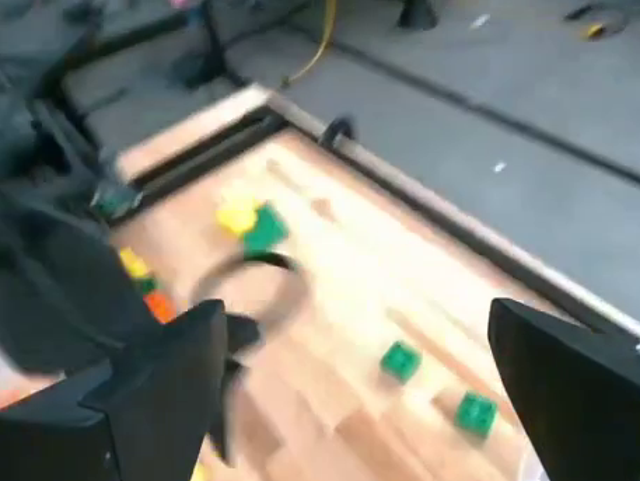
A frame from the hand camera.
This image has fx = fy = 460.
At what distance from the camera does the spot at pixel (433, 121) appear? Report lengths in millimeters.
approx. 2183 mm
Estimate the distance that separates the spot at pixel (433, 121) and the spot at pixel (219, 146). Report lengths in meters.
approx. 1.606 m
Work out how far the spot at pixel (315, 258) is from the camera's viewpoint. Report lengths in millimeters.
approx. 618 mm
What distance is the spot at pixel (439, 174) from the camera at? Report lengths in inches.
approx. 76.1 in
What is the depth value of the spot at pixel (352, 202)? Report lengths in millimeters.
approx. 681 mm
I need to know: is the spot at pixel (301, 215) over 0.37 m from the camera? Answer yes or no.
yes
